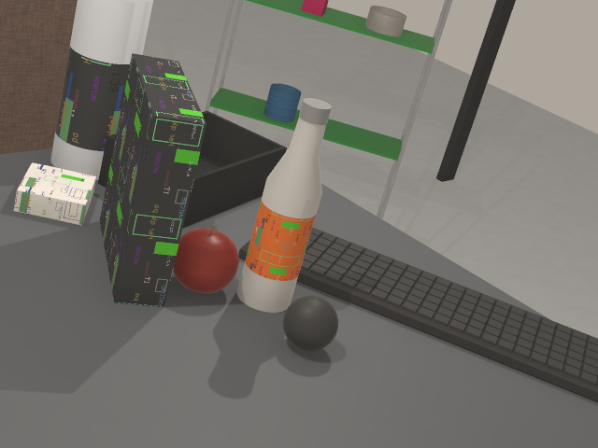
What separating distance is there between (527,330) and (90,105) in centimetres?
58.6

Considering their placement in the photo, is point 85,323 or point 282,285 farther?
point 282,285

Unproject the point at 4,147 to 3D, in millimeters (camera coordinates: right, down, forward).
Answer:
(-462, -119, 1607)

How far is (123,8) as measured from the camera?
120.1 centimetres

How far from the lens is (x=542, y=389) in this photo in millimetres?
1104

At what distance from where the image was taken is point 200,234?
108.1 centimetres

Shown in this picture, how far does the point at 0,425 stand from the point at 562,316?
2.86 metres

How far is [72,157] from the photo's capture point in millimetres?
1277

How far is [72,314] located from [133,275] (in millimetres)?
72

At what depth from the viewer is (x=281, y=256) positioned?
107.5cm

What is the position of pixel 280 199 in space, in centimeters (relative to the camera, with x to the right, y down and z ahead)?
(-1.9, -2.5, 105.1)

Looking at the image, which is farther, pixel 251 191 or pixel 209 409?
pixel 251 191

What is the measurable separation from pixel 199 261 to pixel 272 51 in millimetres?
4555

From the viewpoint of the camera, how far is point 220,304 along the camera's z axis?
1092mm

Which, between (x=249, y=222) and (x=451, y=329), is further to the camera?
(x=249, y=222)

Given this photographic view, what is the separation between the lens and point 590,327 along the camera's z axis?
11.282ft

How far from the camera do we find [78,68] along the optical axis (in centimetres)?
123.5
